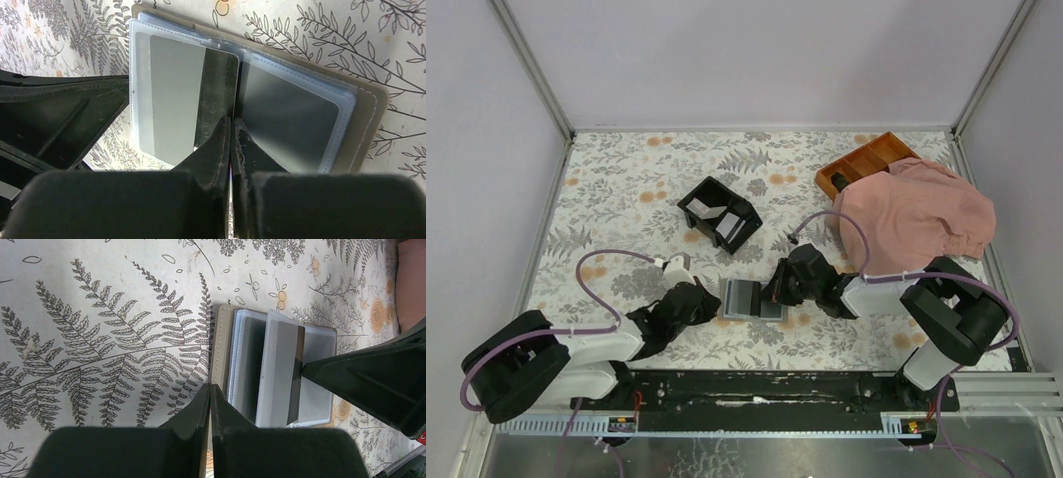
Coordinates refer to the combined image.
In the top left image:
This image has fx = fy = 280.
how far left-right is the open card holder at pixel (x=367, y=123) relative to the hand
right: 5.4 cm
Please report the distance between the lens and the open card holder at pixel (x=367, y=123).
11.2 cm
